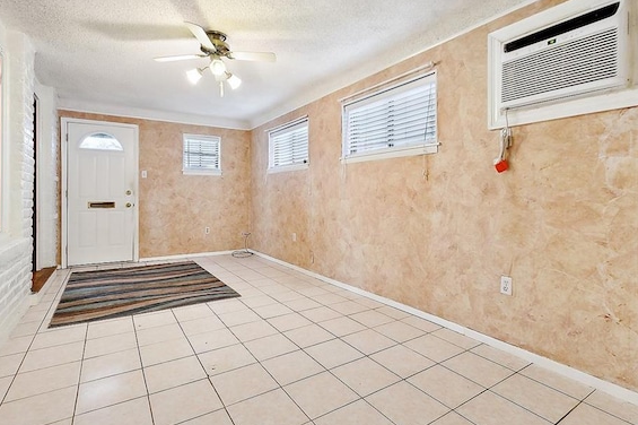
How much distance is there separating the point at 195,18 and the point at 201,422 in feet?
8.75

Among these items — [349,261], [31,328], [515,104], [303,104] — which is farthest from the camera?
[303,104]

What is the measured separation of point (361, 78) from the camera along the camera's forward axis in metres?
3.46

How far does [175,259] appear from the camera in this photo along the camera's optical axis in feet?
17.6

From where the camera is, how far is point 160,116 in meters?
5.20

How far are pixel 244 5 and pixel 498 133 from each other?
80.2 inches

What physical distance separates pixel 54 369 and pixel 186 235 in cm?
362

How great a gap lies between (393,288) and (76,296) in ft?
10.7

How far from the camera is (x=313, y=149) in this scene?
4.29 metres

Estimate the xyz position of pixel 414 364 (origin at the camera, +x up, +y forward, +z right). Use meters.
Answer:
(-0.97, 2.12, 0.62)

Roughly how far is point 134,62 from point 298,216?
2.65 m

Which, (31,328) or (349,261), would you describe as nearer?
(31,328)

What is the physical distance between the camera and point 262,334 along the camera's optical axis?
99.9 inches

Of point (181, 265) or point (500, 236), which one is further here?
point (181, 265)

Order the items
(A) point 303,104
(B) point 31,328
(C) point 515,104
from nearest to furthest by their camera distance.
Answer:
(C) point 515,104 < (B) point 31,328 < (A) point 303,104

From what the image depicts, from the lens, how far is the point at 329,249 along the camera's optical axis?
4.03m

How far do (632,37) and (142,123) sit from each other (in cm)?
562

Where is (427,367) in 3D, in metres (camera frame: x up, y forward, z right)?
(-0.98, 2.08, 0.68)

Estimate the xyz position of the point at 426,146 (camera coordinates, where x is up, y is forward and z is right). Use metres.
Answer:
(0.57, 2.79, 0.93)

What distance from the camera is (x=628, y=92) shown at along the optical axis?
1726 mm

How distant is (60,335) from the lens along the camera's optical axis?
2467 mm

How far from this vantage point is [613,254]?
182 centimetres

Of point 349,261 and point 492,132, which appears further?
point 349,261
